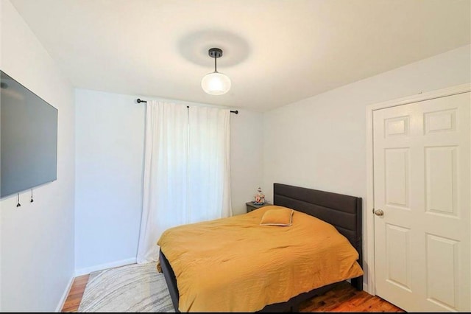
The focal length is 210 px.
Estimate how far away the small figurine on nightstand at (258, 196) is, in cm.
393.4
